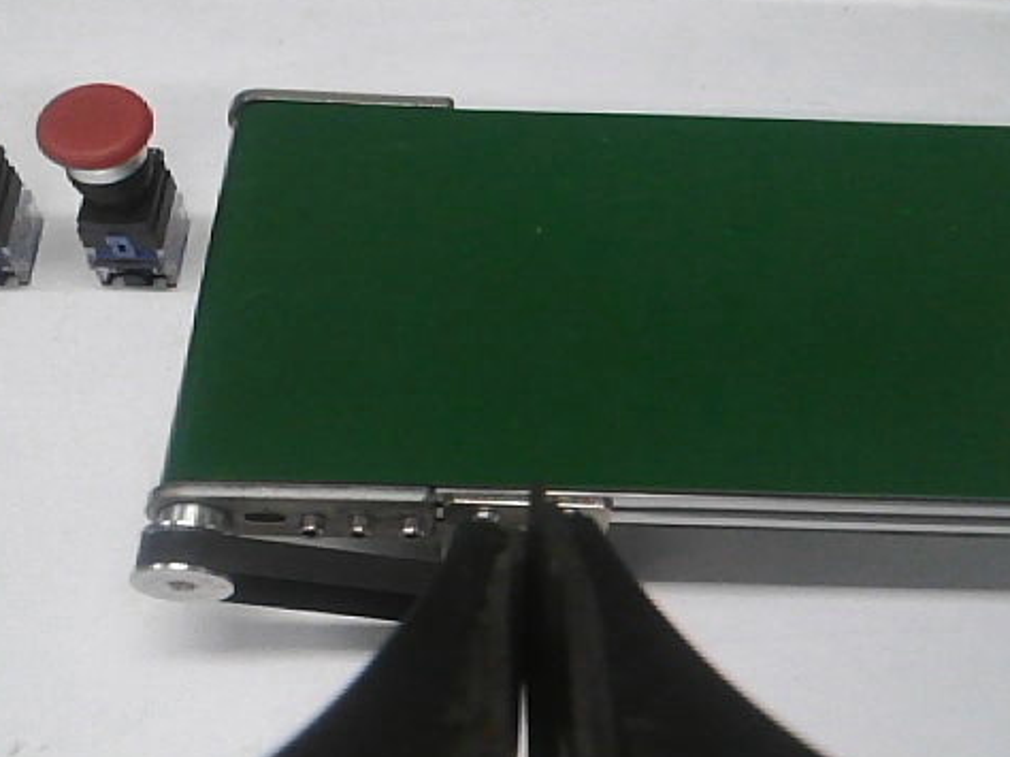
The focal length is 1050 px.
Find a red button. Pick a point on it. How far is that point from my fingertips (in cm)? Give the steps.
Where the fingertips would meet: at (515, 650), depth: about 11.6 cm
Red button: at (94, 126), depth: about 36.1 cm
Forward = object depth - fingertip depth = 36.1 - 11.6 = 24.5 cm
Right of the fingertips: about -14.4 cm
Down from the fingertips: about -11.0 cm
Straight-line distance = sqrt(forward^2 + right^2 + down^2) = sqrt(24.5^2 + (-14.4)^2 + (-11.0)^2) = 30.5 cm
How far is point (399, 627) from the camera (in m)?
0.088
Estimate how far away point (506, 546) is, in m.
0.103
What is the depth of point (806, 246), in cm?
35.5
